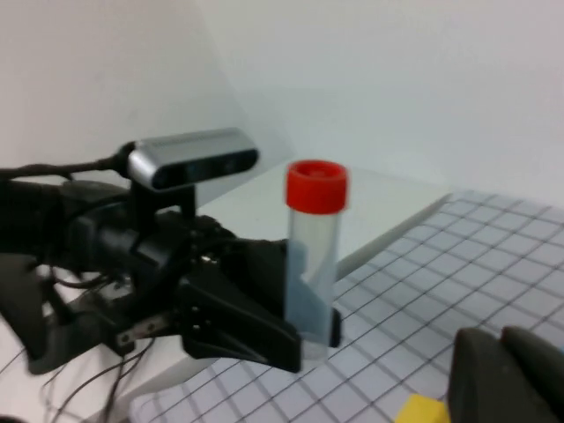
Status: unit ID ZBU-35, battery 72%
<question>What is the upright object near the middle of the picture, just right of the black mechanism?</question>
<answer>It is a clear tube with a red cap.</answer>
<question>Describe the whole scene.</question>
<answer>A black robotic gripper reaches in from the left and holds a clear tube with a red cap. Behind it are plain white surfaces and a pale floor or tabletop marked with a grid of lines. Part of a yellow object and a dark, blurry shape show at the bottom right.</answer>
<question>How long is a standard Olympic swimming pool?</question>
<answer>50 metres</answer>
<question>distance from camera to the held tube located at <314, 255>? No need to be exact.</question>
<answer>Approx. 9 in.</answer>
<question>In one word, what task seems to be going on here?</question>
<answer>Grasping</answer>
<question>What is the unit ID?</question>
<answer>ZBU-35</answer>
<question>Is the point at <248, 116> nearer to the camera than the point at <391, 21>, or the other way round?</question>
<answer>The point at <391, 21>.</answer>
